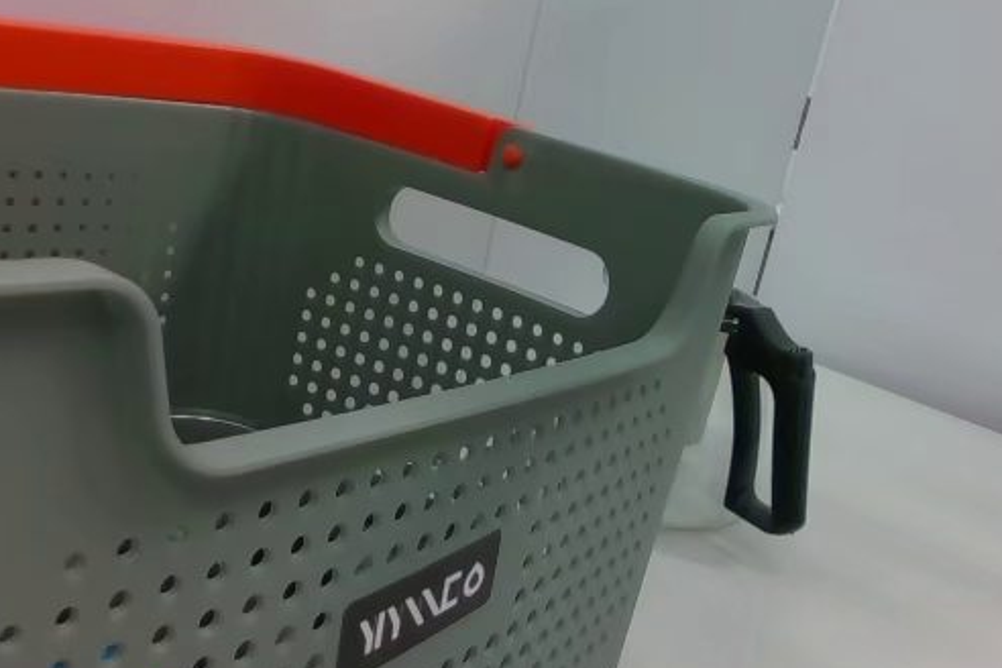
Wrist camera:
Q1. Could you tell me how long the black handle is in the real world?
1. 24mm
2. 51mm
3. 110mm
4. 11mm
A1. 3

Q2. how far away is the black handle from the camera in this shot
1. 990mm
2. 356mm
3. 594mm
A2. 3

